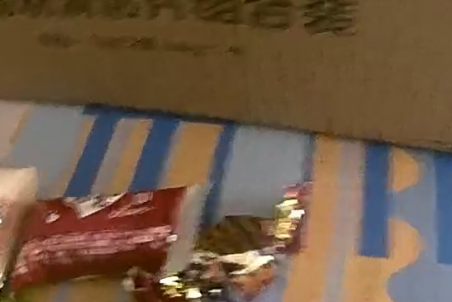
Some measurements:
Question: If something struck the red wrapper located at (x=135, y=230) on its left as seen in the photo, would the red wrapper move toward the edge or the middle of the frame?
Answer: the middle

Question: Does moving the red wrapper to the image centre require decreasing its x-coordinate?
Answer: no

